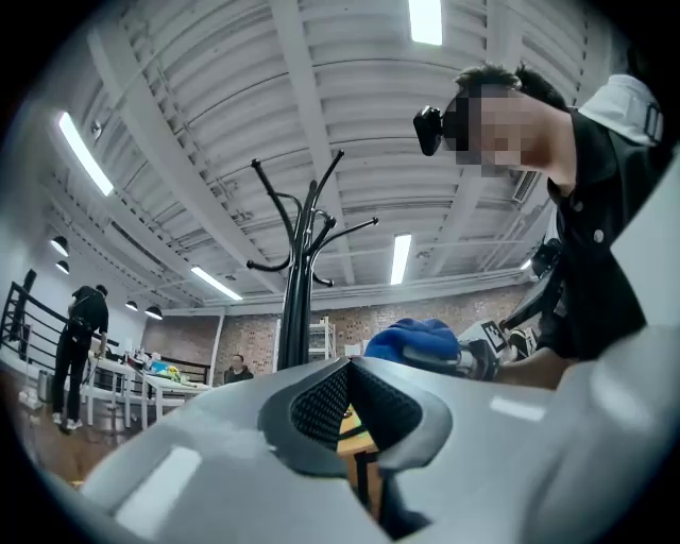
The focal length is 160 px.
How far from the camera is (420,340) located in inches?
6.69

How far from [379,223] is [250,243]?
2.111 m

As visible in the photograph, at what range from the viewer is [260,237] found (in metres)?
2.371

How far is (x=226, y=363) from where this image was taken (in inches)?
123.55

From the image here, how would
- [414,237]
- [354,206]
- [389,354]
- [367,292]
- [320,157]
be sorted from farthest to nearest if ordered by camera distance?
[367,292]
[414,237]
[354,206]
[320,157]
[389,354]

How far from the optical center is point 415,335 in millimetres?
175

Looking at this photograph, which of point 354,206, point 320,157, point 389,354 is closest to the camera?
point 389,354

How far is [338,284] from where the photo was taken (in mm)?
3709

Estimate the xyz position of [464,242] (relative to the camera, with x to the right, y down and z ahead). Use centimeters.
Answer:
(184.8, -55.7, 215.0)

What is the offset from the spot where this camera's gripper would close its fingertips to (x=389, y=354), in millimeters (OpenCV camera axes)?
(39, 31, 55)

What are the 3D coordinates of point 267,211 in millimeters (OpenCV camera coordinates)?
(-1088, -911, 1977)

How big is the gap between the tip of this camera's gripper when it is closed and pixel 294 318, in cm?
19.1

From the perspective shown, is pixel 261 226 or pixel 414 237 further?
pixel 414 237

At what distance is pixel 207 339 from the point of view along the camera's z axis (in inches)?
135.45

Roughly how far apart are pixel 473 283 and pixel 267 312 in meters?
5.042

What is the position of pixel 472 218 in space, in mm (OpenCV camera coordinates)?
(2020, -967, 2106)

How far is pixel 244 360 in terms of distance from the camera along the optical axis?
3.168 m

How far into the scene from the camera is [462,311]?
3032mm

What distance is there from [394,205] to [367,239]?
72.3 cm

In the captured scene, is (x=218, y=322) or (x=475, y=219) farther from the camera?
(x=218, y=322)

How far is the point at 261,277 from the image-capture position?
108.83 inches

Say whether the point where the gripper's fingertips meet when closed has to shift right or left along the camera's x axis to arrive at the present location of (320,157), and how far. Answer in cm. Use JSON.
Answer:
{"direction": "left", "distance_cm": 24.3}

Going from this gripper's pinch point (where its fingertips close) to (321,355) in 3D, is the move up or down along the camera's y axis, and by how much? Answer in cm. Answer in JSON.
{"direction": "down", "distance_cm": 146.7}

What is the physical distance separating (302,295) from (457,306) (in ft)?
12.573

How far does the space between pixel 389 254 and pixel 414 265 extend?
692 millimetres

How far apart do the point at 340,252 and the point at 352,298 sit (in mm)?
1471

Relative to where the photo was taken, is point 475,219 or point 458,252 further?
point 458,252
